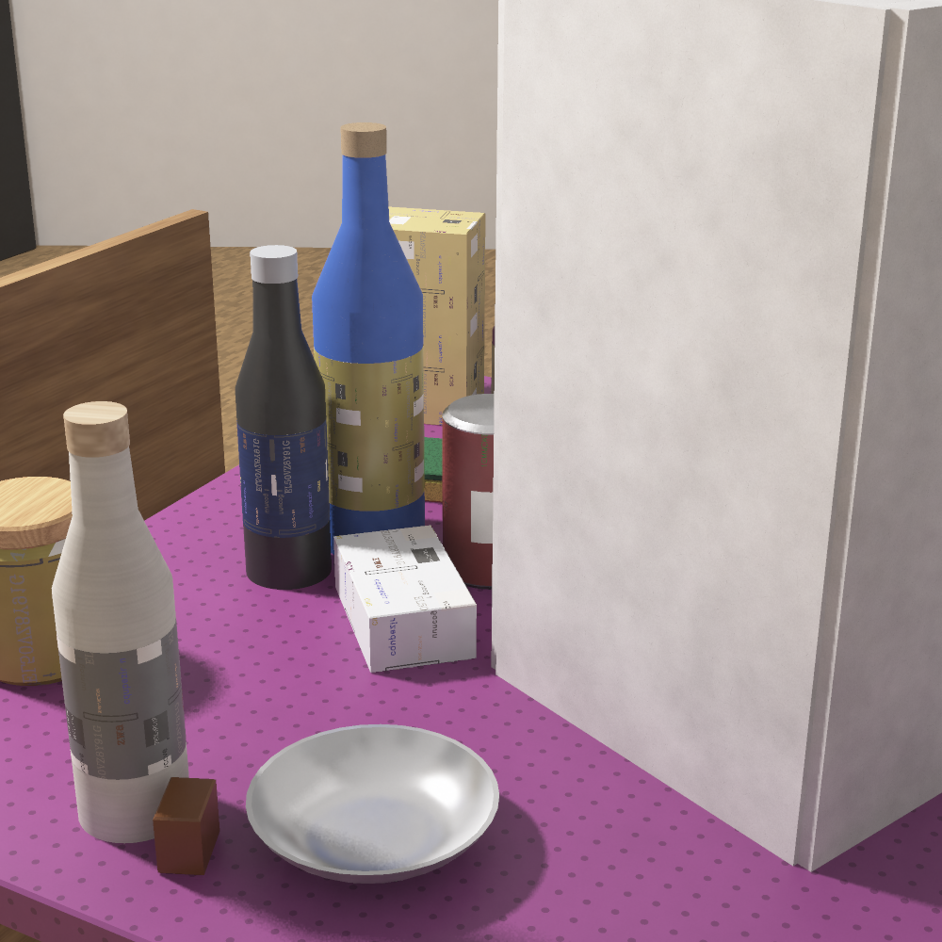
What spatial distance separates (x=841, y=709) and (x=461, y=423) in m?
0.358

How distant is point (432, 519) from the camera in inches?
46.46

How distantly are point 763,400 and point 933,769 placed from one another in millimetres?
251

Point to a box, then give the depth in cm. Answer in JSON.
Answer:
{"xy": [404, 598], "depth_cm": 98.3}

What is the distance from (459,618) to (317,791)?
0.555ft

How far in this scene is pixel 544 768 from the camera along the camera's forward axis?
885mm

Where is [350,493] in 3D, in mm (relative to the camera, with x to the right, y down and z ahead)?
(-84, 15, 1096)

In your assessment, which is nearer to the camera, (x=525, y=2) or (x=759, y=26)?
(x=759, y=26)

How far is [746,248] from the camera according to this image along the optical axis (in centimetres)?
72.4

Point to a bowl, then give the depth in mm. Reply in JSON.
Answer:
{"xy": [372, 803], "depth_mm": 848}

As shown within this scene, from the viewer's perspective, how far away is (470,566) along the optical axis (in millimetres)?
1071

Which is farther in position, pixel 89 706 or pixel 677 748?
pixel 677 748

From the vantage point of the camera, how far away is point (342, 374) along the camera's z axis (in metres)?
1.062

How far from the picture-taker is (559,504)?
2.898 feet

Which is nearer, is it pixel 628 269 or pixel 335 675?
pixel 628 269

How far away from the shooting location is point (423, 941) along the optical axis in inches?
29.66

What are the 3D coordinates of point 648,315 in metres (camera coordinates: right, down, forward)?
(0.089, -0.078, 0.787)

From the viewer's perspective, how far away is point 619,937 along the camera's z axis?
0.756m

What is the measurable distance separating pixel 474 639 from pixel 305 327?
9.199ft
